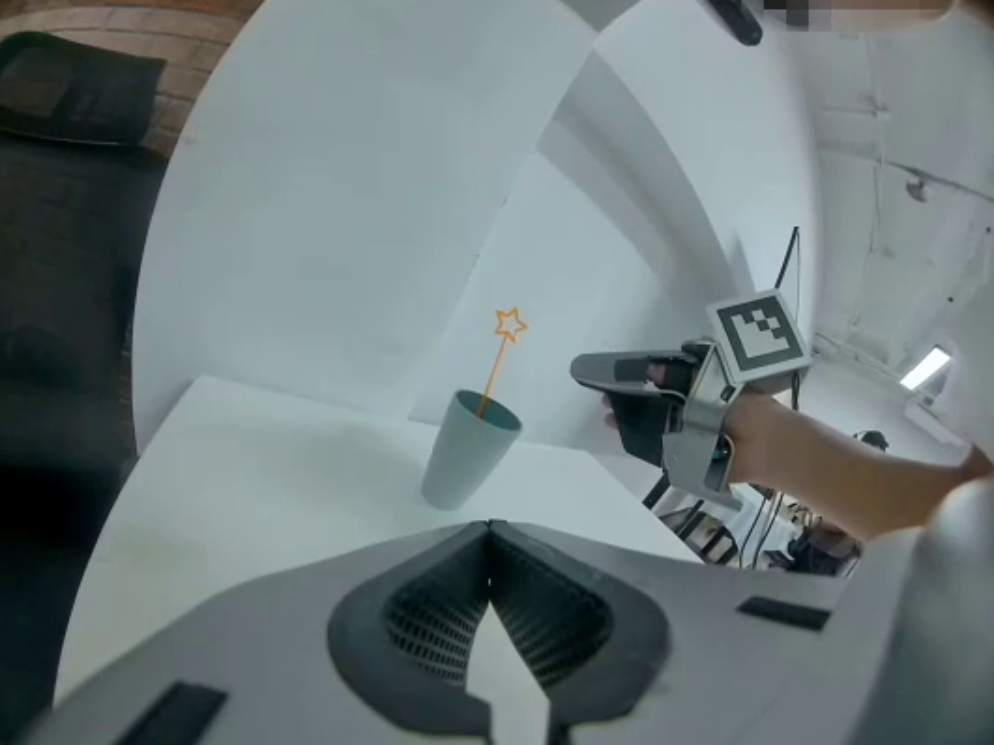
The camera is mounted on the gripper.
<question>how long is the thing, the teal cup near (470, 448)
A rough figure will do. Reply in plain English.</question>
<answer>0.13 meters or so.</answer>
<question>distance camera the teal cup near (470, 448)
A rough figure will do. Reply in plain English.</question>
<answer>It's 0.26 meters away.</answer>
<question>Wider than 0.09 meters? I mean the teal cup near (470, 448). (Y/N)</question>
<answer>N</answer>
